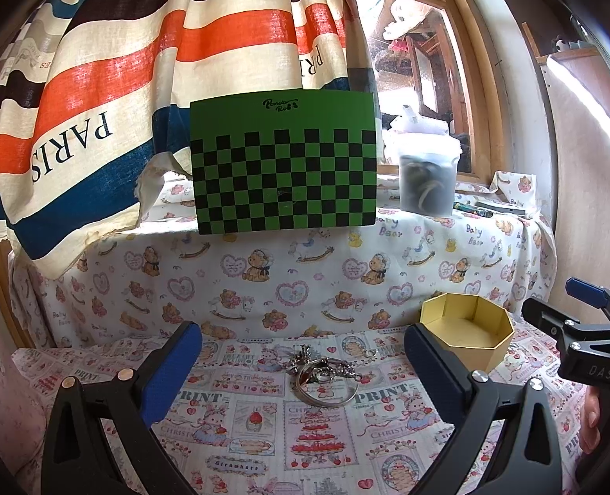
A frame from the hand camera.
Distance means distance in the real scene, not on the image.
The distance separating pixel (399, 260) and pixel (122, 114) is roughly 15 inches.
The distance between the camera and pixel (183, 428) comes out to 5 inches.
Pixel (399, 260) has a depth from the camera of 10 inches.
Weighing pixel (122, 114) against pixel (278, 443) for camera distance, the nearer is pixel (278, 443).
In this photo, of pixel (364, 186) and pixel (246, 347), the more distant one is pixel (246, 347).
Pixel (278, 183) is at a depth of 8 inches.
